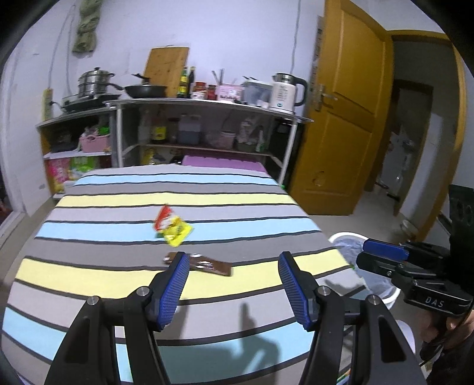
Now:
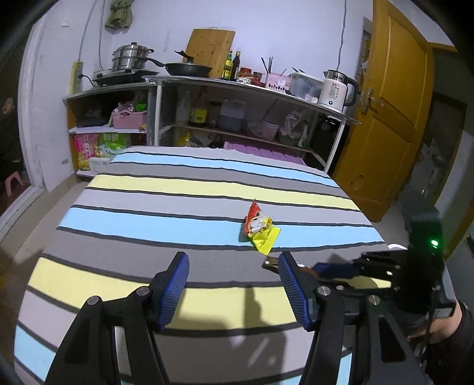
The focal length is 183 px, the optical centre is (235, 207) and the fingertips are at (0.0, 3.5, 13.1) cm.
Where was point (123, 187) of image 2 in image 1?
[81, 204]
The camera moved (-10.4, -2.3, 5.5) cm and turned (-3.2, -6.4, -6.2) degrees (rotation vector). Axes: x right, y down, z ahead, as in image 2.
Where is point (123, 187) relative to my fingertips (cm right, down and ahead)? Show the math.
Match in image 1: (81, 204)
Lens distortion: too large to triangulate
Depth ≈ 27.1 cm
Right of the camera ≈ -19.1 cm
Down from the camera ≈ -3.4 cm
From the fingertips = (right, down, depth) - fingertips = (-19.1, -3.4, 27.1) - (0.0, 3.5, 13.1) = (-19.1, -6.9, 14.0) cm
Would closing now pinch that exact spot? no
